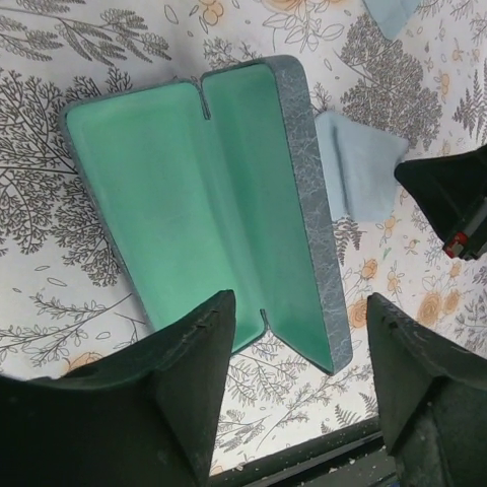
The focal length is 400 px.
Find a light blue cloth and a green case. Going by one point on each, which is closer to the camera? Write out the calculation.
Light blue cloth: pixel (359, 154), depth ≈ 29.9 cm
Green case: pixel (202, 182), depth ≈ 22.6 cm
Comparison: 22.6 < 29.9
Answer: green case
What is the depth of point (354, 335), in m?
0.35
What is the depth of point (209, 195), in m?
0.23
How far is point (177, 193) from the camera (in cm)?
21.7
